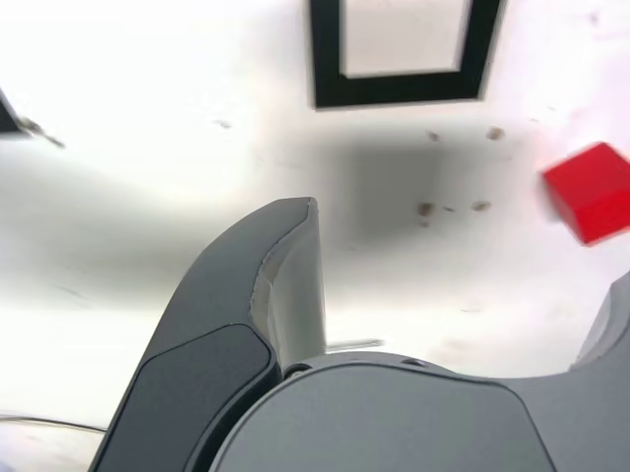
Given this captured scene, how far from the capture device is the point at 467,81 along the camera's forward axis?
212 millimetres

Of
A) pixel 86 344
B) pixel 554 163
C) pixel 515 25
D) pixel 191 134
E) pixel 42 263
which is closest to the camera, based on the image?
pixel 515 25

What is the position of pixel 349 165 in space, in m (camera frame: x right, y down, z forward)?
(0.024, -0.045, 0.246)

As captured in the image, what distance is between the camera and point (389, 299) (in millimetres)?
334

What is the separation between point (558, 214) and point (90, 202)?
0.330 m

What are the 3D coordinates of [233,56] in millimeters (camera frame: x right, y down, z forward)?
(-41, -94, 200)

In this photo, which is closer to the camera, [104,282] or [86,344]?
[104,282]

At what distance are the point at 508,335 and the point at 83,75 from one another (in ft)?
1.333

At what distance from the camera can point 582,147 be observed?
0.791 ft

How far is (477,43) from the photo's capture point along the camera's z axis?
19.9 cm

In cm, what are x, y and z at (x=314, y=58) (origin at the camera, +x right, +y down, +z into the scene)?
(0.1, -9.4, 20.2)

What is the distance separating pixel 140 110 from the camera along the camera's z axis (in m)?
0.217

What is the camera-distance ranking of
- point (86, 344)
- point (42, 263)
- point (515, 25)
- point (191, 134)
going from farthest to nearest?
point (86, 344) → point (42, 263) → point (191, 134) → point (515, 25)

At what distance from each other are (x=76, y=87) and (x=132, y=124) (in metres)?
0.032

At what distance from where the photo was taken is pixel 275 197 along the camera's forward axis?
259 mm

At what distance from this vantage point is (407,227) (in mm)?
281

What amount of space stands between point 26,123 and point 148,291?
0.497 ft

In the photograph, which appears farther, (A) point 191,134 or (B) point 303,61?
(A) point 191,134

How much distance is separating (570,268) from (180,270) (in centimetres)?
31.9

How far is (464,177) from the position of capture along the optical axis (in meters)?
0.254

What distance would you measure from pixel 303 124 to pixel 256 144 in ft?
0.103

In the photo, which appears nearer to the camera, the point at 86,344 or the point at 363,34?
the point at 363,34

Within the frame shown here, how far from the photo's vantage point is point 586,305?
1.147 ft
